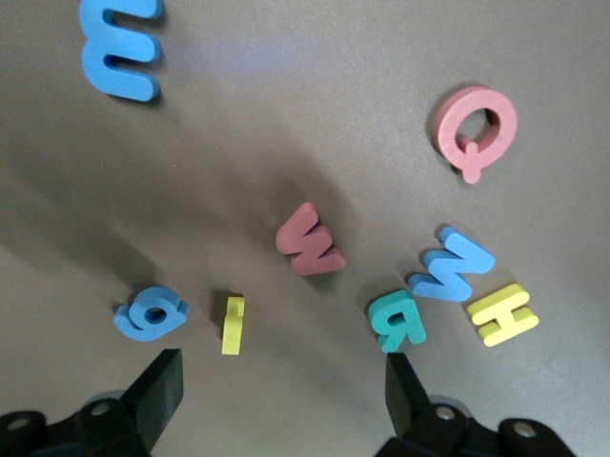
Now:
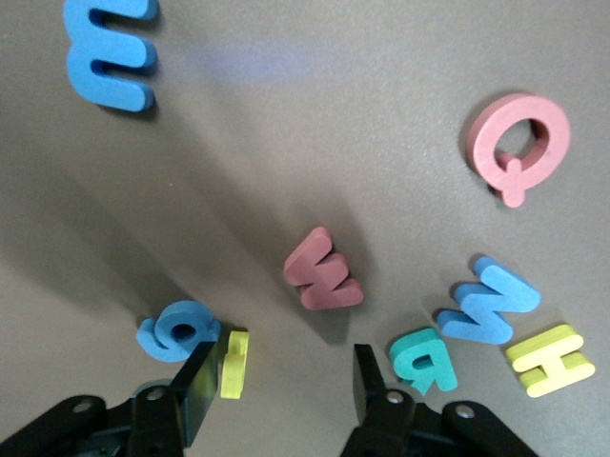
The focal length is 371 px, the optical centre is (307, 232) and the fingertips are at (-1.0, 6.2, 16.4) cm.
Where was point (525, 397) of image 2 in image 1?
[483, 347]
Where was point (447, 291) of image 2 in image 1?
[417, 257]
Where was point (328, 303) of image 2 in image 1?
[314, 269]
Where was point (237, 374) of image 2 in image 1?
[236, 332]
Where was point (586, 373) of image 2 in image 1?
[532, 324]
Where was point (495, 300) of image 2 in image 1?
[457, 263]
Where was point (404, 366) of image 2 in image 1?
[381, 323]
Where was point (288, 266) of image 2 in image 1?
[279, 237]
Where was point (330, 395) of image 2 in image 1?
[317, 350]
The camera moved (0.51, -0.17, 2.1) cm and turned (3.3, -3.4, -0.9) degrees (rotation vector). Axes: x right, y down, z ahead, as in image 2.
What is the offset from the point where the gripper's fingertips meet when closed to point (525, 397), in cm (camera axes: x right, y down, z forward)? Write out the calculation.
In image 1: (483, 347)
Lens distortion: small
Corrected for the turn = (483, 347) rotated by (-3.3, 3.4, 0.9) degrees = (513, 378)
Parallax in y = 378 − 397 = -19 px
Pixels from centre = 378 − 232 = 146 px
Depth = (focal length × move down − pixels from centre × move ahead) ÷ parallax = (371 × (-0.17) − 146 × 2.1) ÷ (-19) = (-63.07 − 306.6) ÷ (-19) = -369.67 ÷ (-19) = 19.5 cm
Right of the camera ≈ 11.6 cm
Down from the camera ≈ 8.8 cm
From the fingertips = (right, down, depth) − fingertips = (11.6, 8.8, 19.5) − (-1.0, 6.2, 16.4) = (12.6, 2.6, 3.1) cm
Would the fingertips close on that exact spot? no
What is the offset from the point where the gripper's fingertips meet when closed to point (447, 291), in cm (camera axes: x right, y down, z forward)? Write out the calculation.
In image 1: (417, 257)
Lens distortion: small
Corrected for the turn = (417, 257) rotated by (-3.3, 3.4, 0.9) degrees = (442, 281)
Parallax in y = 281 − 291 = -10 px
Pixels from centre = 281 − 232 = 49 px
Depth = (focal length × move down − pixels from centre × move ahead) ÷ parallax = (371 × (-0.17) − 49 × 2.1) ÷ (-10) = (-63.07 − 102.9) ÷ (-10) = -165.97 ÷ (-10) = 16.6 cm
Right of the camera = (x − centre x) × depth ÷ focal length = (447 − 307) × 16.6 ÷ 371 = 6.3 cm
Down from the camera = (y − centre y) × depth ÷ focal length = (291 − 232) × 16.6 ÷ 371 = 2.6 cm
From the fingertips = (right, down, depth) − fingertips = (6.3, 2.6, 16.6) − (-1.0, 6.2, 16.4) = (7.3, -3.6, 0.2) cm
Would the fingertips close on that exact spot? no
